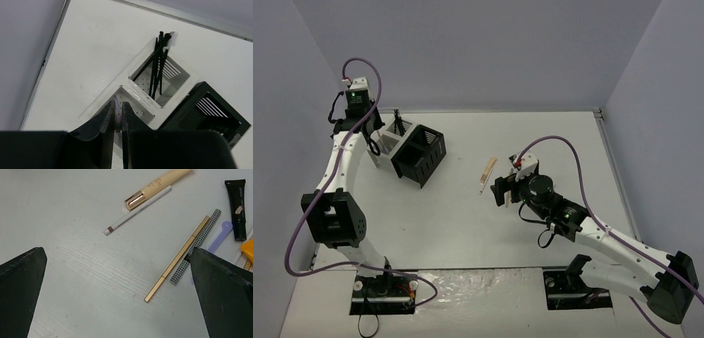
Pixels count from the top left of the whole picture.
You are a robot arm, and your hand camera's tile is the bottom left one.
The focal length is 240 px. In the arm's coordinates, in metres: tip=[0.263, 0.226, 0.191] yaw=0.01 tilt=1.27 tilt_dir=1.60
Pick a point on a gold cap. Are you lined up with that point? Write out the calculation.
Gold cap: pixel (160, 185)
Spot straight below the gripper: (128, 292)
Error right in the image ≈ 0.053 m
Error up in the image ≈ 0.154 m
Image right, in the arm's axes = (cos(yaw), sin(yaw)) = (cos(0.01), sin(0.01)) = (1.000, 0.010)
Image up, in the arm's axes = (-sin(yaw), cos(yaw)) = (-0.010, 1.000)
Move = error right × image right + error up × image up = 0.053 × (1.000, 0.010) + 0.154 × (-0.010, 1.000) = (0.051, 0.155) m
Goal = tip + move = (0.263, 0.226) + (0.051, 0.155) = (0.314, 0.381) m
Distance to move = √(0.051² + 0.155²) = 0.163 m
Lined up (within 0.02 m)? 0.163 ≥ 0.02, so no
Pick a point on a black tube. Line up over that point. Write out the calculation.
Black tube: pixel (236, 208)
Spot straight below the gripper: (128, 292)
Error right in the image ≈ 0.157 m
Error up in the image ≈ 0.111 m
Image right, in the arm's axes = (cos(yaw), sin(yaw)) = (cos(0.01), sin(0.01)) = (1.000, 0.010)
Image up, in the arm's axes = (-sin(yaw), cos(yaw)) = (-0.010, 1.000)
Move = error right × image right + error up × image up = 0.157 × (1.000, 0.010) + 0.111 × (-0.010, 1.000) = (0.156, 0.113) m
Goal = tip + move = (0.263, 0.226) + (0.156, 0.113) = (0.419, 0.339) m
Distance to move = √(0.156² + 0.113²) = 0.193 m
Lined up to begin with (within 0.02 m)? 0.193 ≥ 0.02, so no
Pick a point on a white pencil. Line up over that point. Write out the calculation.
White pencil: pixel (137, 210)
Spot straight below the gripper: (128, 292)
Error right in the image ≈ 0.016 m
Error up in the image ≈ 0.118 m
Image right, in the arm's axes = (cos(yaw), sin(yaw)) = (cos(0.01), sin(0.01)) = (1.000, 0.010)
Image up, in the arm's axes = (-sin(yaw), cos(yaw)) = (-0.010, 1.000)
Move = error right × image right + error up × image up = 0.016 × (1.000, 0.010) + 0.118 × (-0.010, 1.000) = (0.015, 0.118) m
Goal = tip + move = (0.263, 0.226) + (0.015, 0.118) = (0.278, 0.344) m
Distance to move = √(0.015² + 0.118²) = 0.119 m
Lined up to begin with (within 0.02 m)? 0.119 ≥ 0.02, so no
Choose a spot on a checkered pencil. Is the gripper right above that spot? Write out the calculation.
Checkered pencil: pixel (205, 231)
Spot straight below the gripper: (128, 292)
Error right in the image ≈ 0.111 m
Error up in the image ≈ 0.082 m
Image right, in the arm's axes = (cos(yaw), sin(yaw)) = (cos(0.01), sin(0.01)) = (1.000, 0.010)
Image up, in the arm's axes = (-sin(yaw), cos(yaw)) = (-0.010, 1.000)
Move = error right × image right + error up × image up = 0.111 × (1.000, 0.010) + 0.082 × (-0.010, 1.000) = (0.110, 0.083) m
Goal = tip + move = (0.263, 0.226) + (0.110, 0.083) = (0.373, 0.309) m
Distance to move = √(0.110² + 0.083²) = 0.138 m
Lined up (within 0.02 m)? 0.138 ≥ 0.02, so no
